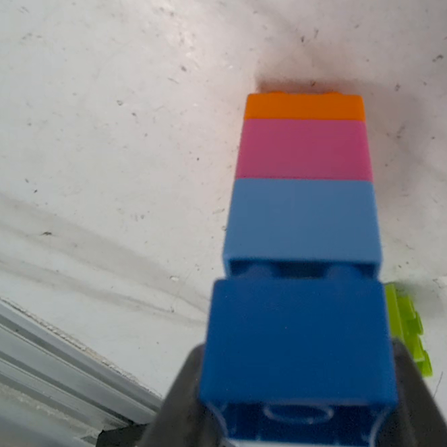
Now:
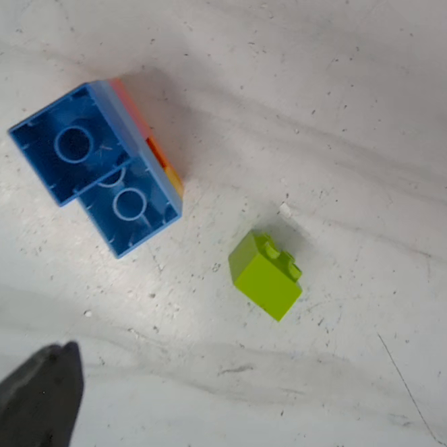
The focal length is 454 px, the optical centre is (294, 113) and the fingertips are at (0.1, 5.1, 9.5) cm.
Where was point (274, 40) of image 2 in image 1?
out of view
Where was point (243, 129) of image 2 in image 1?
out of view
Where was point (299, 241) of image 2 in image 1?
[433, 303]
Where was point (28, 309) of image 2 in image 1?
[108, 255]
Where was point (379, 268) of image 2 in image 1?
out of view
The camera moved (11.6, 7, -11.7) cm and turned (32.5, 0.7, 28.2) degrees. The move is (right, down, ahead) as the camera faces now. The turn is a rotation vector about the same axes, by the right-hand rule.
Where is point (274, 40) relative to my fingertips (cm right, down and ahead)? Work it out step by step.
Match in image 1: out of view, so can't triangulate
Estimated depth ≈ 24.6 cm
Right of the camera ≈ -1.1 cm
Down from the camera ≈ -3.7 cm
From the fingertips = (right, down, depth) − fingertips = (-1.1, -3.7, 24.6) − (0.1, 5.1, 9.5) = (-1.2, -8.8, 15.1) cm
Would closing now pinch that exact spot? no
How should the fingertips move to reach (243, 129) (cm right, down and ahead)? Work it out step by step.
Match in image 1: out of view, so can't triangulate
Estimated depth ≈ 24.7 cm
Right of the camera = (x − centre x) × depth ÷ focal length = (243 − 294) × 24.7 ÷ 454 = -2.8 cm
Down from the camera = (y − centre y) × depth ÷ focal length = (129 − 113) × 24.7 ÷ 454 = 0.9 cm
From the fingertips = (right, down, depth) − fingertips = (-2.8, 0.9, 24.7) − (0.1, 5.1, 9.5) = (-2.9, -4.2, 15.2) cm
Would closing now pinch that exact spot? no
